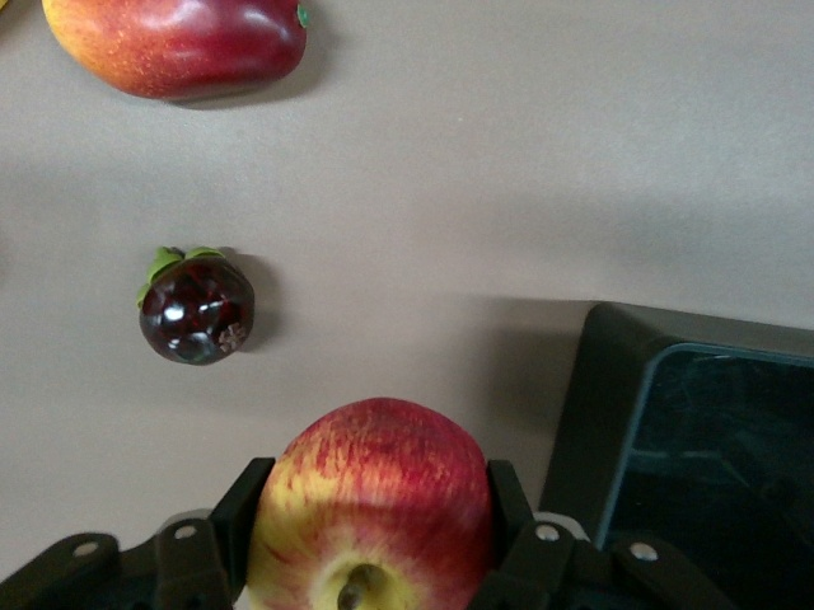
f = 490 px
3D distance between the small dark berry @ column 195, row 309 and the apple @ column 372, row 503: 18 cm
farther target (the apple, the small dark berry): The small dark berry
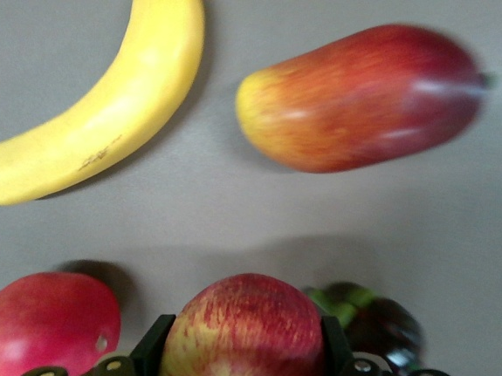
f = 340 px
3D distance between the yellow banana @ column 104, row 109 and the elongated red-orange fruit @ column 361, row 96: 13 cm
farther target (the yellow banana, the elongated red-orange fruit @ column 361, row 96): The yellow banana
